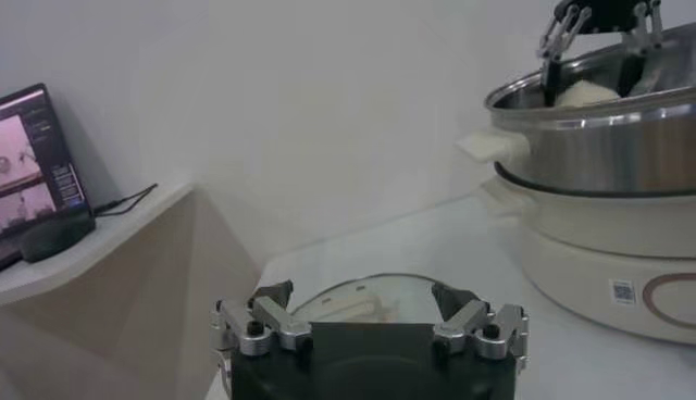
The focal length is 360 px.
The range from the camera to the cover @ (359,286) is 52.9cm.
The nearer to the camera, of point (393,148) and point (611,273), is point (611,273).
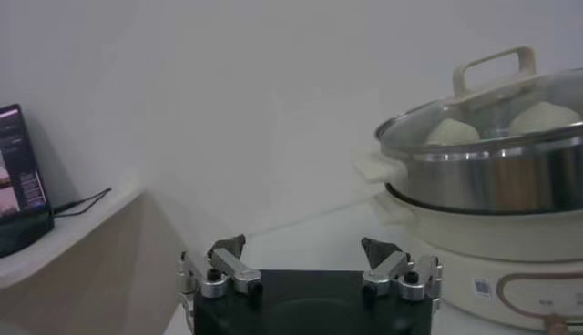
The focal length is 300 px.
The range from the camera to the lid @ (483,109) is 46.3cm.
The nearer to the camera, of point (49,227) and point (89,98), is point (49,227).
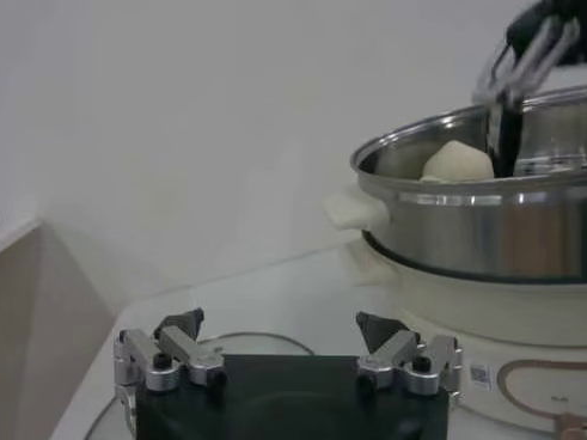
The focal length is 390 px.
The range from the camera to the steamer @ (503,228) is 26.1cm.
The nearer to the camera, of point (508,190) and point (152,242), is point (508,190).
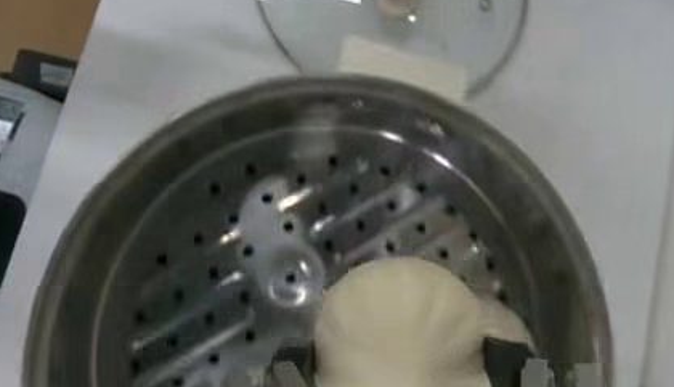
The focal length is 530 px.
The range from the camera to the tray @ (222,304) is 33.4cm.
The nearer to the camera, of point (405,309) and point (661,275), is point (405,309).
